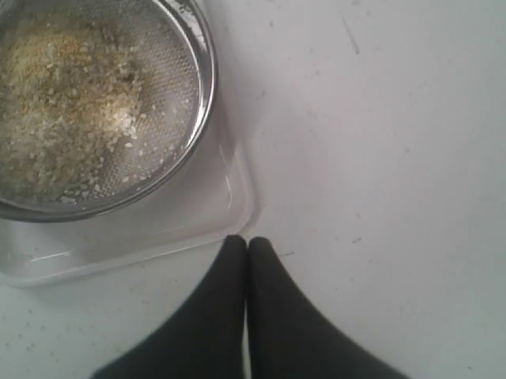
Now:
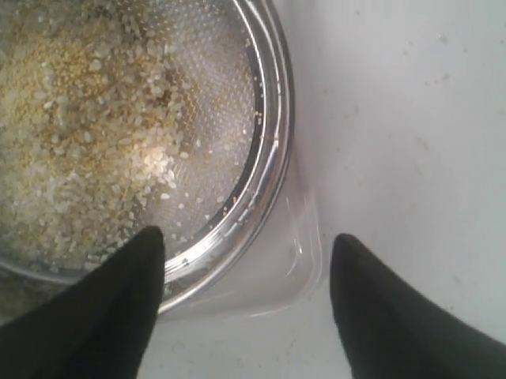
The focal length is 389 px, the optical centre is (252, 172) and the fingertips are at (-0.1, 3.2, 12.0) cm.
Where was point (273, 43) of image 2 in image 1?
[205, 46]
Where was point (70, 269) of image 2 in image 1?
[48, 202]
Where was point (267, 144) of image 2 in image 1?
[203, 109]
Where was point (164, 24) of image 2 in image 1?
[131, 36]
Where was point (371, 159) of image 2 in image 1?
[278, 125]
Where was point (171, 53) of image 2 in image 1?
[135, 51]
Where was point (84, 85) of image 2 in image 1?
[75, 58]
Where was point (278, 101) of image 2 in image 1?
[209, 82]
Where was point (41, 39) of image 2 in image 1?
[48, 33]
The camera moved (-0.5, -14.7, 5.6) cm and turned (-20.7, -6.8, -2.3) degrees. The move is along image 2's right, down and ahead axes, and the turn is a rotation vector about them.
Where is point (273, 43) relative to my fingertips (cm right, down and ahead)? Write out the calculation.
Same point in image 1: (205, 46)
Lens distortion: small
Corrected for the turn = (205, 46) rotated by (20.7, 6.8, 2.3) degrees = (256, -139)
Shift in y = -139 − 43 = -182 px
Pixels from centre = -139 − 172 = -311 px
Depth = (focal length × move down − pixels from centre × move ahead) / shift = (389 × (-14.7) − (-311) × 5.6) / (-182) = (-5718.3 − (-1741.6)) / (-182) = -3976.7 / (-182) = 21.8 cm
Right of the camera = (x − centre x) × depth / focal length = (273 − 252) × 21.8 / 389 = 1.2 cm
Down from the camera = (y − centre y) × depth / focal length = (43 − 172) × 21.8 / 389 = -7.2 cm
Offset = (right, down, depth) − fingertips = (1.2, -7.2, 21.8) − (-0.1, 3.2, 12.0) = (1.3, -10.4, 9.8) cm
Would closing now pinch that exact spot? no
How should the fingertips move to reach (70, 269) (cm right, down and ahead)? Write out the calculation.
Same point in image 1: (48, 202)
Lens distortion: small
Corrected for the turn = (48, 202) rotated by (20.7, 6.8, 2.3) degrees = (99, 53)
Shift in y = 53 − 269 = -216 px
Pixels from centre = 53 − 172 = -119 px
Depth = (focal length × move down − pixels from centre × move ahead) / shift = (389 × (-14.7) − (-119) × 5.6) / (-216) = (-5718.3 − (-666.4)) / (-216) = -5051.9 / (-216) = 23.4 cm
Right of the camera ≈ -10.8 cm
Down from the camera ≈ 5.8 cm
Offset = (right, down, depth) − fingertips = (-10.8, 5.8, 23.4) − (-0.1, 3.2, 12.0) = (-10.7, 2.6, 11.4) cm
Would closing now pinch that exact spot? no
